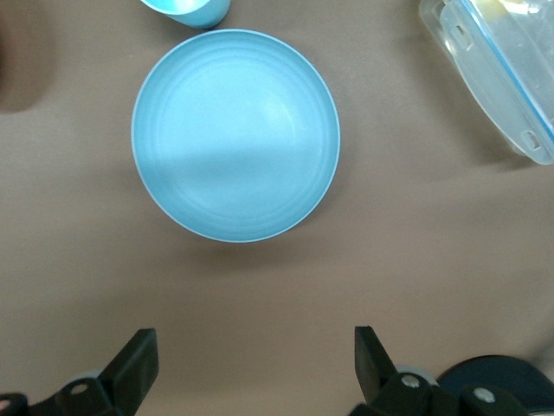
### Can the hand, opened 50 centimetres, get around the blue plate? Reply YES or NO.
YES

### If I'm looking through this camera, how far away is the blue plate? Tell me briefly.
Looks like 33.9 centimetres.

